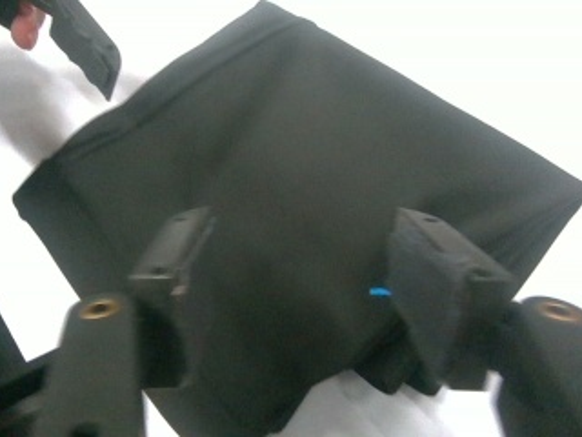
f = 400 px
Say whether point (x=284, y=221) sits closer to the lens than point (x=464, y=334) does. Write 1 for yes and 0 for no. 0
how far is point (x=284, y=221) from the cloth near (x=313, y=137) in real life 0.050 m
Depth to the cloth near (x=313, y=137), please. 0.204 m
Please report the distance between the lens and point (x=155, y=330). 0.072 m
